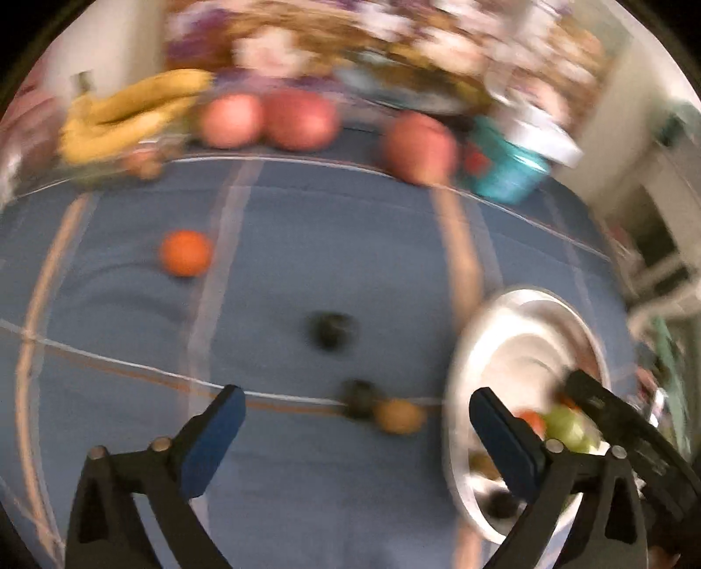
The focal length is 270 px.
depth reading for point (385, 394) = 17.7 centimetres
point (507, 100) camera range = 18.0 centimetres
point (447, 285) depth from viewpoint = 21.6 centimetres
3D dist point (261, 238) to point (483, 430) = 19.7 centimetres
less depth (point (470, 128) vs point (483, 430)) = point (483, 430)
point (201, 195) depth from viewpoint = 20.3 centimetres
